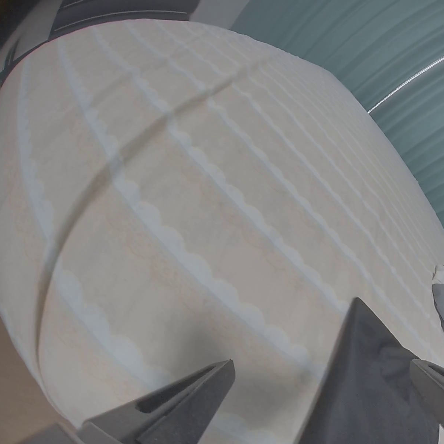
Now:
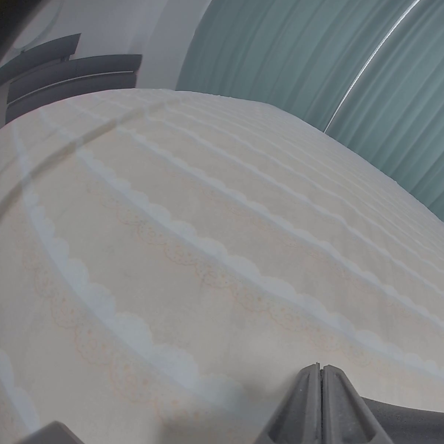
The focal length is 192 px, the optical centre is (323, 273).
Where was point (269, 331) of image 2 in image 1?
[344, 271]
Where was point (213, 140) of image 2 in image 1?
[304, 124]
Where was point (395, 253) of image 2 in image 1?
[401, 248]
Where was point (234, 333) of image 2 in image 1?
[332, 267]
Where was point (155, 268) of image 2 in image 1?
[298, 225]
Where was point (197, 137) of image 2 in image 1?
[293, 117]
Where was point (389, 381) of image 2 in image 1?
[384, 314]
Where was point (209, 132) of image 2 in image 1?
[299, 112]
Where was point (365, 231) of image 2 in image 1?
[388, 227]
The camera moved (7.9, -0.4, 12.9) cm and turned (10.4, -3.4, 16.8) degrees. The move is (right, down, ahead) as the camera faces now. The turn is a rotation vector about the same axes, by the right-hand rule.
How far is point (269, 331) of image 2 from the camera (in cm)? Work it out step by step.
Match in image 1: (344, 271)
Lens distortion: small
With the camera's turn undone = (344, 271) rotated by (-10.4, 3.4, -16.8) degrees = (359, 298)
Shift in x = 359 - 269 = 90 px
Pixels from centre = 359 - 323 = 36 px
Depth = (focal length × move right - pixels from centre × move ahead) / shift = (192 × 7.9 - 36 × 12.9) / 90 = (1516.8 - 464.4) / 90 = 1052.4 / 90 = 11.7 cm
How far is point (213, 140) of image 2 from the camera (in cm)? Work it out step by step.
Match in image 1: (304, 124)
Lens distortion: too large to triangulate
Estimated depth ≈ 23.2 cm
